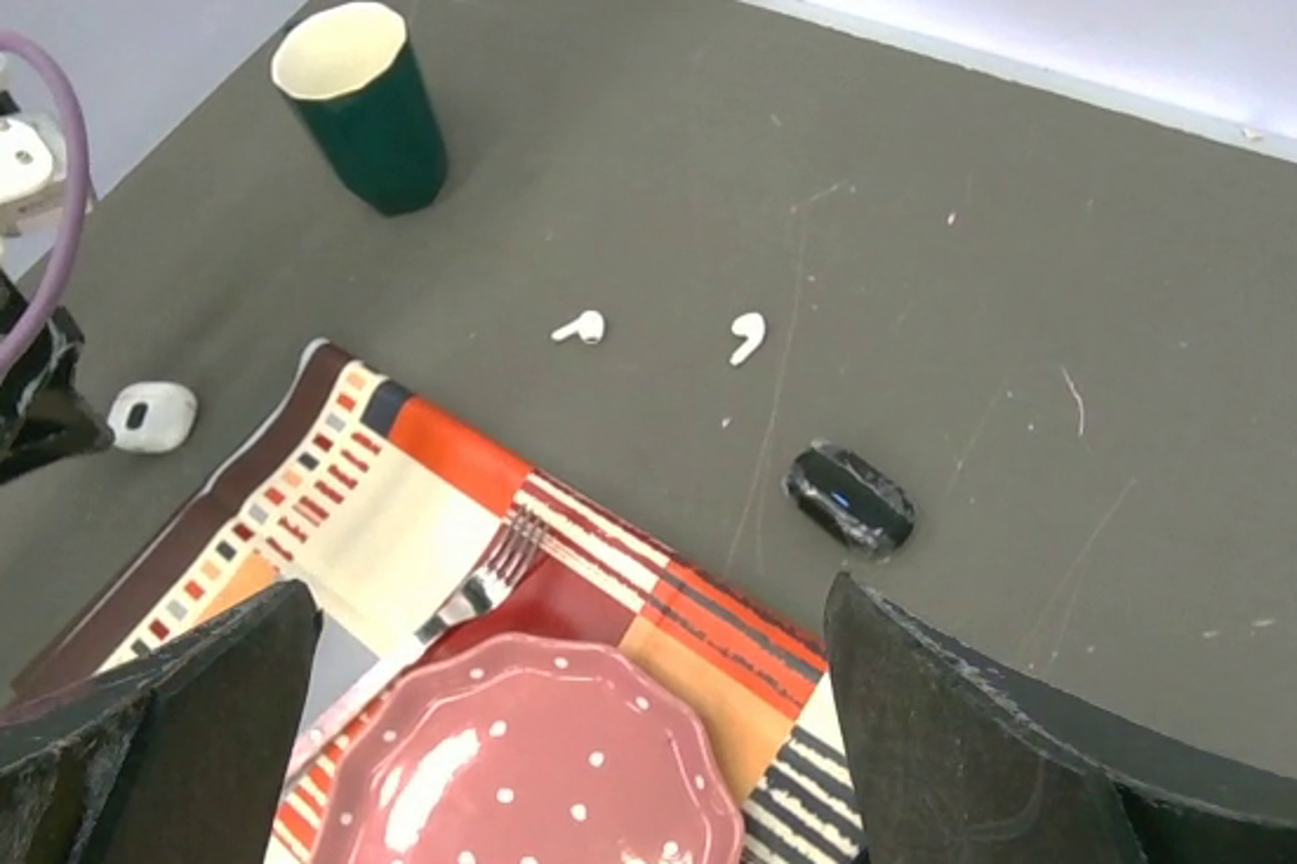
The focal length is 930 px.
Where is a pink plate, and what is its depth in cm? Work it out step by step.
Pixel: (528, 848)
Endpoints: (321, 833), (740, 833)
Span in the image = 740 - 321 = 419 px
Physical span ≈ 19.3 cm
Depth = focal length · physical span / span in the image = 930 · 19.3 / 419 = 42.8 cm
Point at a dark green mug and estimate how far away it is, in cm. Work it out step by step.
Pixel: (344, 64)
Endpoints: (309, 130), (425, 92)
Span in the image = √((425 - 309)² + (130 - 92)²) = 122 px
Physical span ≈ 7.4 cm
Depth = focal length · physical span / span in the image = 930 · 7.4 / 122 = 56.4 cm
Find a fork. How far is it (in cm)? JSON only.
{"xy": [511, 549], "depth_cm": 49.2}
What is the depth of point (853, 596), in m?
0.136
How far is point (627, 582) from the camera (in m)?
0.466
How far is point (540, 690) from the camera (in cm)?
44.8
